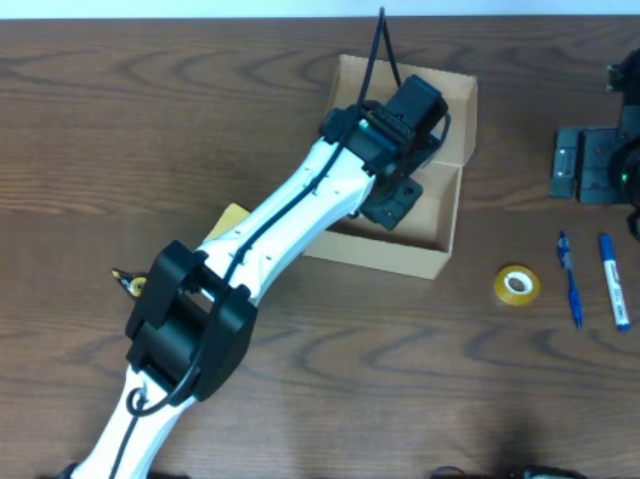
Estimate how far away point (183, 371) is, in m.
0.545
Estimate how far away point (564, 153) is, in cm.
60.0
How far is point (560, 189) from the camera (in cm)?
61.7
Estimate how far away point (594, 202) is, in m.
0.591
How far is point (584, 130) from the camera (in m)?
0.590
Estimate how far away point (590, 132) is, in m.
0.578
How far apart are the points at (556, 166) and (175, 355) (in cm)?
38.5
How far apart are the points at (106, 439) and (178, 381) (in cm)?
13.3
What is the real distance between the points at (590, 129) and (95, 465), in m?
0.566
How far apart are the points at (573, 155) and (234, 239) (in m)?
0.323
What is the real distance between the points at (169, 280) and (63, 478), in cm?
32.8
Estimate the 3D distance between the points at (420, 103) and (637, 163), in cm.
21.2
